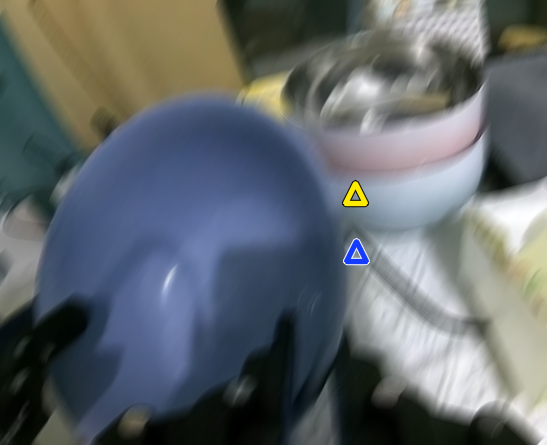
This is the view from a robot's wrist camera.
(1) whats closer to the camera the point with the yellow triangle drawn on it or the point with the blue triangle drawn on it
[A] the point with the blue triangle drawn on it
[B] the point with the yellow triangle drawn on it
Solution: [B]
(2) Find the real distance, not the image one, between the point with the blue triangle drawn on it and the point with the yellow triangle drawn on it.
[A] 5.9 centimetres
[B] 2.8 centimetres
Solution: [A]
